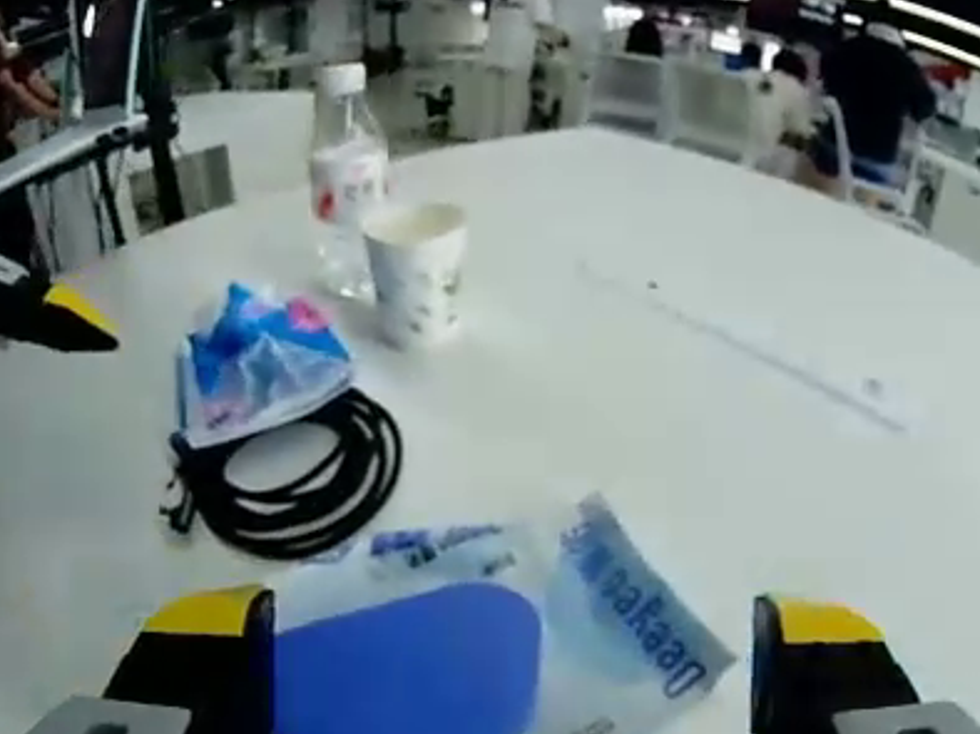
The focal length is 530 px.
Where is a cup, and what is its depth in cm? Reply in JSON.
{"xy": [426, 277], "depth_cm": 30.6}
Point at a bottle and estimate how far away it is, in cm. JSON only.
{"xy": [349, 140], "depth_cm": 33.3}
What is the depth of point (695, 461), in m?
0.26
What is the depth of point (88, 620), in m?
0.17
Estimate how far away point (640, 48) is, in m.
2.61
